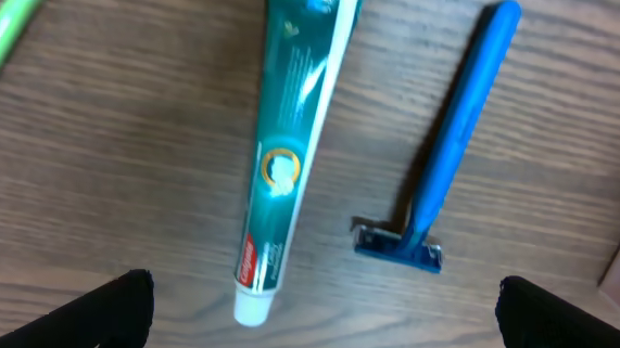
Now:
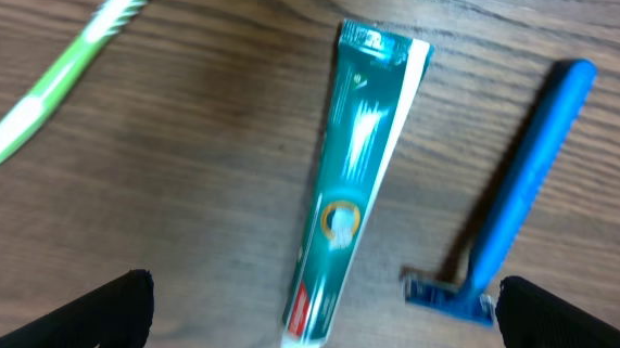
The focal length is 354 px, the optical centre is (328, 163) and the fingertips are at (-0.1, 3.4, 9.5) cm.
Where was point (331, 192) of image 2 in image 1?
[269, 140]
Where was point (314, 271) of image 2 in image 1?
[259, 220]
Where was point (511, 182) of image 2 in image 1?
[447, 128]
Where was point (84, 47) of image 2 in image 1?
[18, 2]
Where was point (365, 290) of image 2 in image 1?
[318, 243]
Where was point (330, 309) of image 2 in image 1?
[278, 259]
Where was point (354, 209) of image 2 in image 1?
[293, 157]
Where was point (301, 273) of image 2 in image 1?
[247, 223]
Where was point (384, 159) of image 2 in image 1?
[321, 107]
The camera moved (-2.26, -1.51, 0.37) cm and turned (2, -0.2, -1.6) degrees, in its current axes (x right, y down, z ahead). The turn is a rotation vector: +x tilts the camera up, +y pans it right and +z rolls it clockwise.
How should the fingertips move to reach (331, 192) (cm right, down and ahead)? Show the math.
Same point in image 1: (269, 140)
Lens distortion: small
Without the rotation = (269, 140) rotated by (-2, 0.2, 1.6) degrees = (271, 151)
Parallax in x = 271 - 331 = -60 px
Pixels from centre = 271 - 328 = -57 px
Depth = (focal length * move right - pixels from centre * move ahead) / parallax = (354 * (-2.26) - (-57) * 0.37) / (-60) = (-800.04 - (-21.09)) / (-60) = -778.95 / (-60) = 13.0 cm
Right of the camera = (x - centre x) * depth / focal length = (331 - 328) * 13.0 / 354 = 0.1 cm
Down from the camera = (y - centre y) * depth / focal length = (192 - 163) * 13.0 / 354 = 1.1 cm
From the fingertips = (right, down, depth) - fingertips = (0.1, 1.1, 13.0) - (-0.1, 3.4, 9.5) = (0.2, -2.3, 3.5) cm
Between the fingers? no
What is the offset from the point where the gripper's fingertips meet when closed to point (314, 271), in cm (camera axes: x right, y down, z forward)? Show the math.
Same point in image 1: (259, 220)
Lens distortion: small
Without the rotation = (259, 220) rotated by (-2, 0.2, 1.6) degrees = (258, 231)
Parallax in x = 258 - 314 = -56 px
Pixels from centre = 258 - 328 = -70 px
Depth = (focal length * move right - pixels from centre * move ahead) / parallax = (354 * (-2.26) - (-70) * 0.37) / (-56) = (-800.04 - (-25.9)) / (-56) = -774.14 / (-56) = 13.8 cm
Right of the camera = (x - centre x) * depth / focal length = (314 - 328) * 13.8 / 354 = -0.5 cm
Down from the camera = (y - centre y) * depth / focal length = (271 - 163) * 13.8 / 354 = 4.2 cm
From the fingertips = (right, down, depth) - fingertips = (-0.5, 4.2, 13.8) - (-0.1, 3.4, 9.5) = (-0.4, 0.8, 4.3) cm
Between the fingers? no
